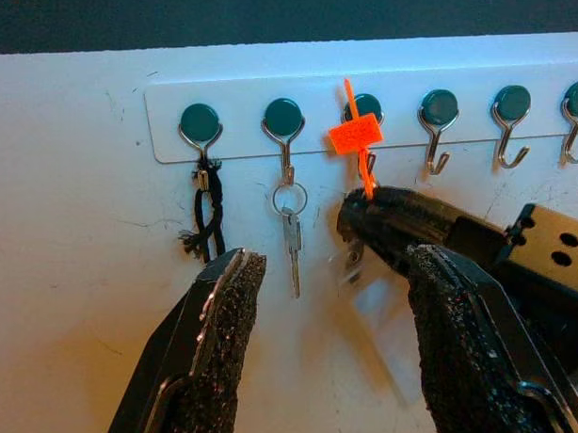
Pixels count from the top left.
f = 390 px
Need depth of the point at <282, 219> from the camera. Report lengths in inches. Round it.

8 inches

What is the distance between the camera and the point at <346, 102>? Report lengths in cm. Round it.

20 centimetres

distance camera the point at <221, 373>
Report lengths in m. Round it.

0.08 metres

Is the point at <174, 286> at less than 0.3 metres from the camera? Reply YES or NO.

YES

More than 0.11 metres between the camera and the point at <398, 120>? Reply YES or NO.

YES

